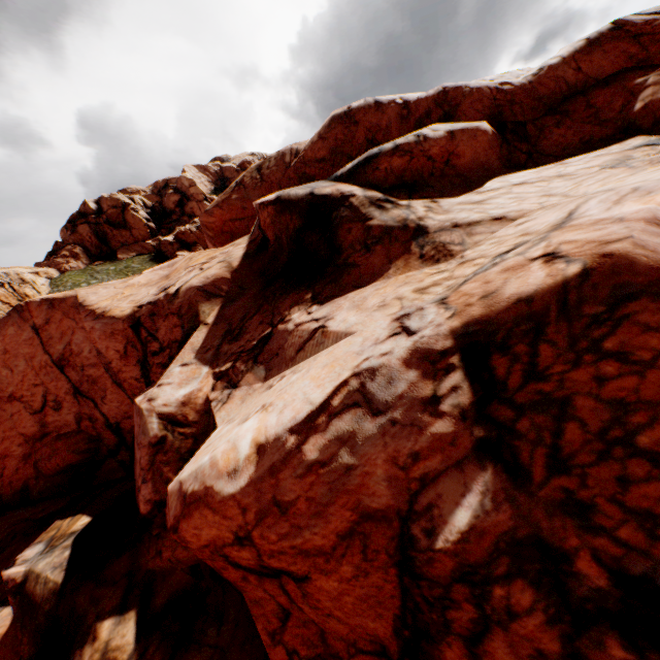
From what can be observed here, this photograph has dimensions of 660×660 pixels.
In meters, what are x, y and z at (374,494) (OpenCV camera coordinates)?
(0.75, 2.74, 5.49)

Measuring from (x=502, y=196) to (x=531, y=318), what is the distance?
7477 mm

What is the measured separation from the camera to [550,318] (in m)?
5.24

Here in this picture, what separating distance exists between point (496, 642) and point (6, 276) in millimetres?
63010

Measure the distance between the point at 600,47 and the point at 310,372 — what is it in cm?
1984

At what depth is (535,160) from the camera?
14070mm

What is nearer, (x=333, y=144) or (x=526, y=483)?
(x=526, y=483)

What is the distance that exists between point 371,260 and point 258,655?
1121 centimetres

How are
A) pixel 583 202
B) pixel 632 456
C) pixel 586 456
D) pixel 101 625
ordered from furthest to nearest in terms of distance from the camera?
pixel 101 625 → pixel 583 202 → pixel 586 456 → pixel 632 456

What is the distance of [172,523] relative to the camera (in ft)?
21.6

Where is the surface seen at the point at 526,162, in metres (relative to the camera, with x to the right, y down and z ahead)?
(8.47, -7.22, 14.23)

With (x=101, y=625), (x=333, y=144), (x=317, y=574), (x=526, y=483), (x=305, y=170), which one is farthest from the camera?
(x=305, y=170)

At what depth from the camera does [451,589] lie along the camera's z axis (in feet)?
15.6

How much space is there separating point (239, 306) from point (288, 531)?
10.1 metres

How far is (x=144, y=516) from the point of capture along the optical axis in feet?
32.1

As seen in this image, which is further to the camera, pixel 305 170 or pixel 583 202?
pixel 305 170

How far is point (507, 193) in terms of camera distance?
1116 cm

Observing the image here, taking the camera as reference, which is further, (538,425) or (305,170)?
(305,170)

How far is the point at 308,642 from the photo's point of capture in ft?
21.3

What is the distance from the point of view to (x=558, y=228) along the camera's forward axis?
6875mm

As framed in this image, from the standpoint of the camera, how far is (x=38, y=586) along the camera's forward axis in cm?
969

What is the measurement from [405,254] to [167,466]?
994cm

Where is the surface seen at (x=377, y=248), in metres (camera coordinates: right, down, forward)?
(1.68, -2.87, 11.55)
